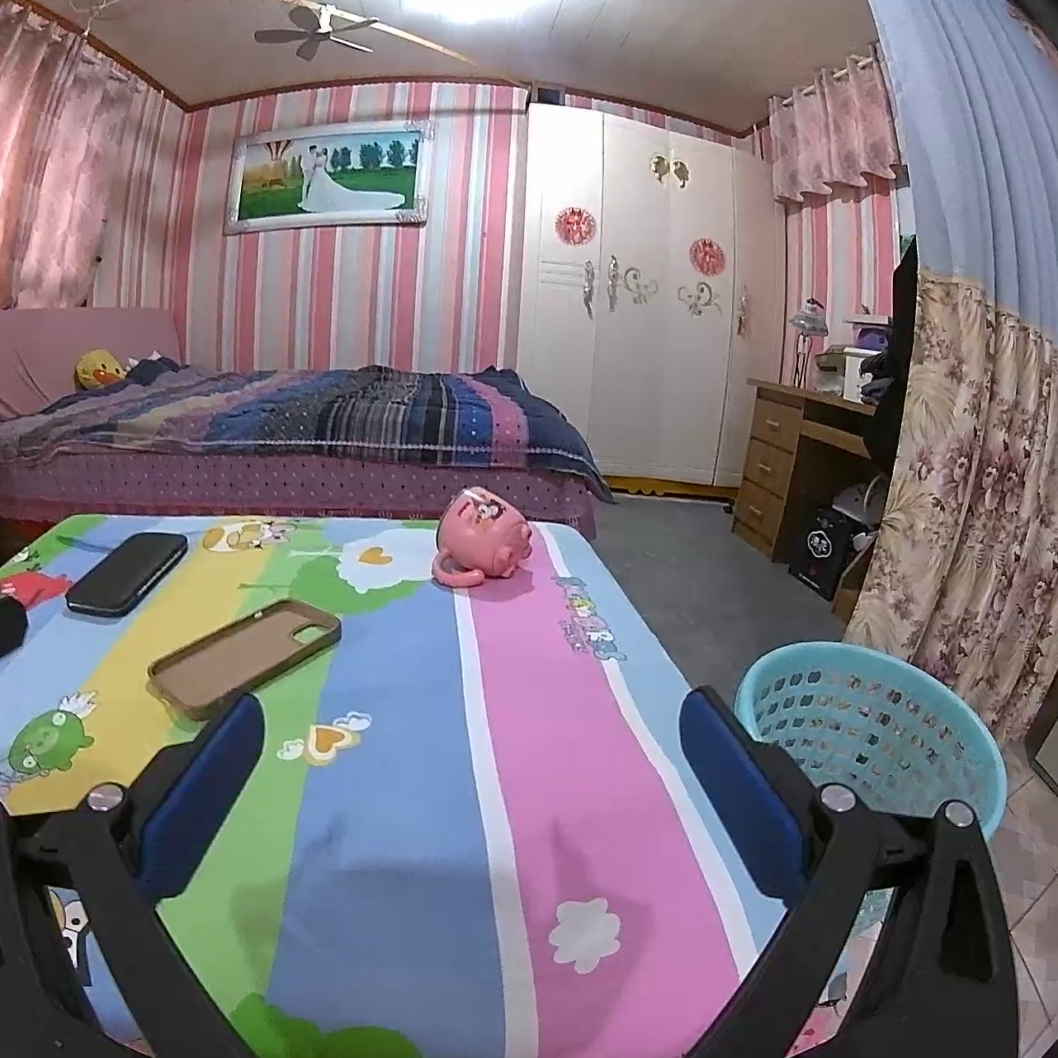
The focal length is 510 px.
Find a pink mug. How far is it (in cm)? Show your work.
Location: (483, 538)
Edges: (441, 521), (514, 570)
Size in the image = √((514 - 441)² + (570 - 521)²) = 88 px
Actual size ≈ 8.4 cm
Distance from the camera = focal length · actual size / size in the image = 510 · 8.4 / 88 = 48.7 cm
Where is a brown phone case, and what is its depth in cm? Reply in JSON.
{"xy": [244, 654], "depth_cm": 34.8}
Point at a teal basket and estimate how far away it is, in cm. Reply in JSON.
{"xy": [863, 720], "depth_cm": 34.6}
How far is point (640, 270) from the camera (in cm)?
227.4
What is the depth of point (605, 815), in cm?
23.7
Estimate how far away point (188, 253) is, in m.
2.619
